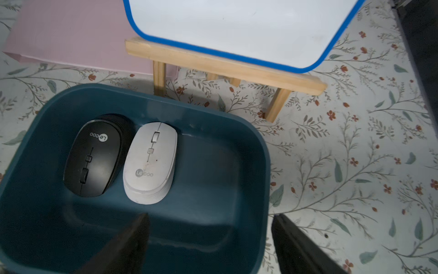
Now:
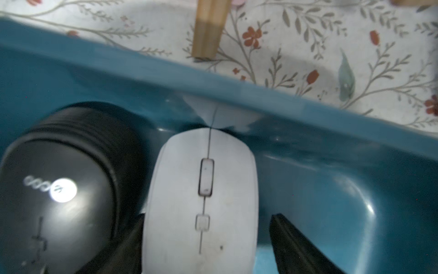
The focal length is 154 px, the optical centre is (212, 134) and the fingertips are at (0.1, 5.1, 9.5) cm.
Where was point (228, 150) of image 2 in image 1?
[166, 129]
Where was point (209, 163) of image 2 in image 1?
[157, 133]
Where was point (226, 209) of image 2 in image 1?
[162, 147]
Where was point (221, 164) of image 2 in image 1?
[162, 132]
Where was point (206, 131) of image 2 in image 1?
[159, 123]
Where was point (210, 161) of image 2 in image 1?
[158, 132]
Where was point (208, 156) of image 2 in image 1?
[157, 131]
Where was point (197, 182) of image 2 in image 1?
[151, 138]
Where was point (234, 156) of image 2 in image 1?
[168, 130]
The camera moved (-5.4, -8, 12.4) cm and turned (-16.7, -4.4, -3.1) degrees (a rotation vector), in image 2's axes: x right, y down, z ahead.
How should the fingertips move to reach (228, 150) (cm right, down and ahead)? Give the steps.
In image 1: (166, 129)
Lens distortion: small
Without the rotation = (166, 129) rotated by (16.7, 4.4, 3.1) degrees = (178, 81)
Shift in y = 81 − 150 = -69 px
Pixels from centre = 81 − 134 = -53 px
Depth = (focal length × move down − pixels from centre × move ahead) / shift = (154 × (-8) − (-53) × 12.4) / (-69) = (-1232 − (-657.2)) / (-69) = -574.8 / (-69) = 8.3 cm
Right of the camera = (x − centre x) × depth / focal length = (228 − 212) × 8.3 / 154 = 0.9 cm
Down from the camera = (y − centre y) × depth / focal length = (150 − 134) × 8.3 / 154 = 0.9 cm
From the fingertips = (right, down, depth) − fingertips = (0.9, 0.9, 8.3) − (0.1, 5.1, 9.5) = (0.8, -4.2, -1.2) cm
Between the fingers? no
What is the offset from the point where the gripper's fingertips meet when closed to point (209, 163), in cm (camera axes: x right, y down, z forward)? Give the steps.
In image 1: (157, 133)
Lens distortion: small
Without the rotation = (157, 133) rotated by (16.7, 4.4, 3.1) degrees = (169, 85)
Shift in y = 85 − 163 = -78 px
Pixels from centre = 85 − 134 = -49 px
Depth = (focal length × move down − pixels from centre × move ahead) / shift = (154 × (-8) − (-49) × 12.4) / (-78) = (-1232 − (-607.6)) / (-78) = -624.4 / (-78) = 8.0 cm
Right of the camera = (x − centre x) × depth / focal length = (209 − 212) × 8.0 / 154 = -0.2 cm
Down from the camera = (y − centre y) × depth / focal length = (163 − 134) × 8.0 / 154 = 1.5 cm
From the fingertips = (right, down, depth) − fingertips = (-0.2, 1.5, 8.0) − (0.1, 5.1, 9.5) = (-0.3, -3.6, -1.5) cm
Between the fingers? no
